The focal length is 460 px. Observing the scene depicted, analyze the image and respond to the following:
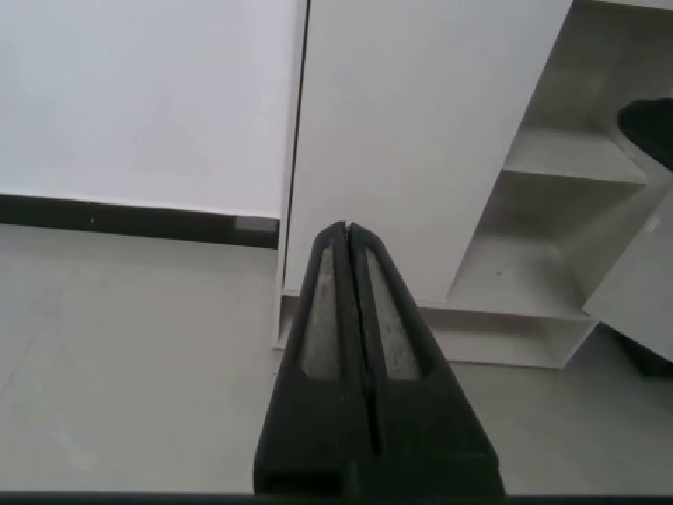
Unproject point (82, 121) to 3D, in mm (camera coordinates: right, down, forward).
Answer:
(-425, -219, 732)

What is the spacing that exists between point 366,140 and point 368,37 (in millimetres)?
108

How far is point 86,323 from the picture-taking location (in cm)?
70.8

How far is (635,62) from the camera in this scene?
657 mm

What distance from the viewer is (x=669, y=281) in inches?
23.28

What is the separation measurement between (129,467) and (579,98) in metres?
0.86

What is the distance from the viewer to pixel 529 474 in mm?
661

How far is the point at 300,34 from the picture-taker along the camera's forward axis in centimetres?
43.0

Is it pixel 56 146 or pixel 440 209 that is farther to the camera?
pixel 56 146

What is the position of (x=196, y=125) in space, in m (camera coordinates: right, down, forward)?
(-0.235, -0.213, 0.750)

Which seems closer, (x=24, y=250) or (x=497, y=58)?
(x=497, y=58)

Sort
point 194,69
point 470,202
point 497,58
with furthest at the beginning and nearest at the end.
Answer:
point 194,69, point 470,202, point 497,58

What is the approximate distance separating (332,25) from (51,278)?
0.65 metres

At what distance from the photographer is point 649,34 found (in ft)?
2.09

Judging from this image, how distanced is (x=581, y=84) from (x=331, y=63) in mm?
487

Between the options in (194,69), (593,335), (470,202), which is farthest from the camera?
(593,335)

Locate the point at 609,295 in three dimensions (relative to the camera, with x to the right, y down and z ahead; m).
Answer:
(0.384, 0.061, 0.664)

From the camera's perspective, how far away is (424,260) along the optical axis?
0.63m

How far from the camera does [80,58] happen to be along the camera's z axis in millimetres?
676

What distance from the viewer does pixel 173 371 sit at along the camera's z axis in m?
0.68

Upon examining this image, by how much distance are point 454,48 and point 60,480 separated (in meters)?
0.67

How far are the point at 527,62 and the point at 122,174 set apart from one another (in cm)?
66.3
